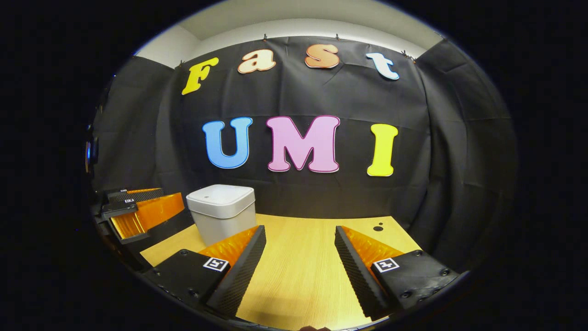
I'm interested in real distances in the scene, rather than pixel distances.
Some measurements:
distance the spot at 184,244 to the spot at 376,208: 1005 mm
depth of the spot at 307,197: 749 mm
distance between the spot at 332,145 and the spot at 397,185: 454 mm
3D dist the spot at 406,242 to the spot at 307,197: 583 mm
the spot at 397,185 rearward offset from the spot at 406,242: 223 mm
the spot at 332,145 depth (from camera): 655 mm
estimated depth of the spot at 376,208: 714 mm
